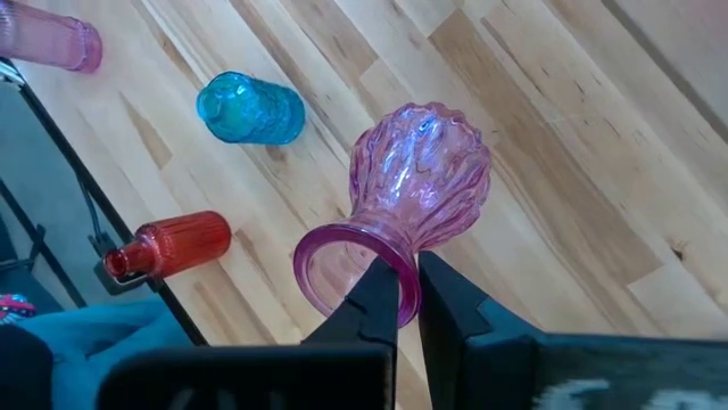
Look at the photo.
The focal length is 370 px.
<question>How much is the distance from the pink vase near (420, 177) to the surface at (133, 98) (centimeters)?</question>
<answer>48.2 centimeters</answer>
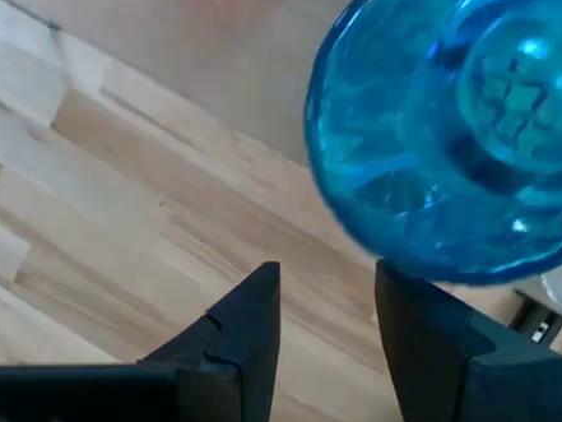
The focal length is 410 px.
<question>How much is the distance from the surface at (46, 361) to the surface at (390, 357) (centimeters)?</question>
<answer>33.8 centimeters</answer>
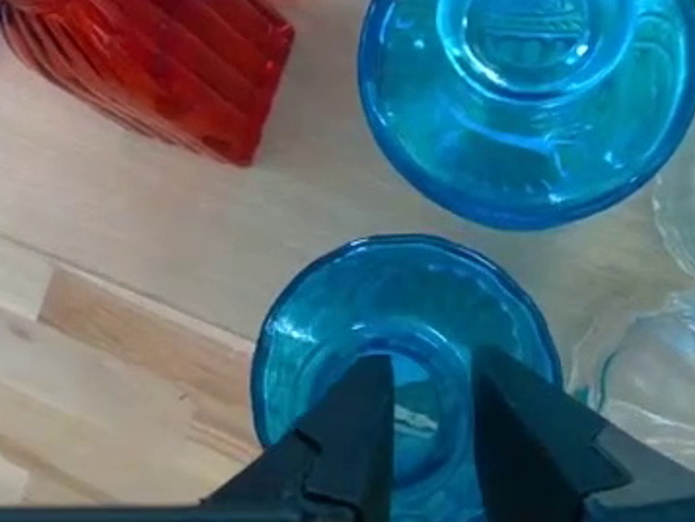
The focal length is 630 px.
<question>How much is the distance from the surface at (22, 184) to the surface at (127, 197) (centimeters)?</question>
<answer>4.3 centimeters</answer>
